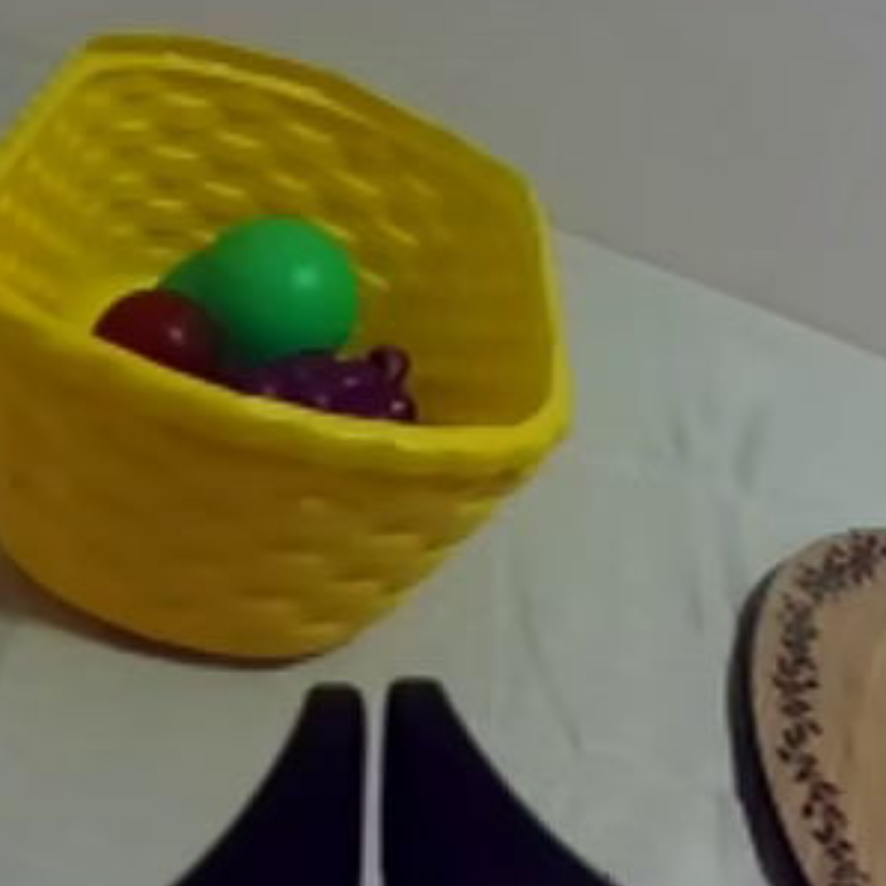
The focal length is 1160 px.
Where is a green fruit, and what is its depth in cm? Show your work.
Position in the image: (269, 277)
Edges: (225, 337), (332, 238)
Apparent size = √((332 − 225)² + (337 − 238)²) = 146 px
Real size ≈ 5.8 cm
Distance from the camera = focal length × real size / apparent size = 1160 × 5.8 / 146 = 46.1 cm
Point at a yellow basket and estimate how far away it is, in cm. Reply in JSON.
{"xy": [233, 518], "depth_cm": 30.6}
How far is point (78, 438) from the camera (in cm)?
29.7
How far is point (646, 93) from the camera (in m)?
0.637
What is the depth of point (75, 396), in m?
0.287
